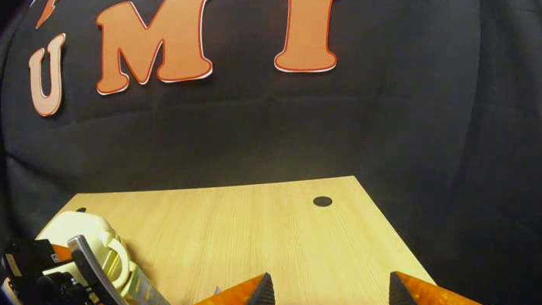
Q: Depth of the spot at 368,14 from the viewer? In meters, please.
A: Somewhere near 0.530 meters.
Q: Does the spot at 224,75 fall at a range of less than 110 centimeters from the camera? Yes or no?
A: Yes
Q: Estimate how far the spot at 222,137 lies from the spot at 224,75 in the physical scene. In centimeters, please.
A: The distance is about 19.5 centimeters.
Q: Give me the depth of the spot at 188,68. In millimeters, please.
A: Its depth is about 587 millimeters.
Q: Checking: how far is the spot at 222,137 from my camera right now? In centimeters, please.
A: 69.3 centimeters.
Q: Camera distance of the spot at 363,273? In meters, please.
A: 0.392 meters or so.
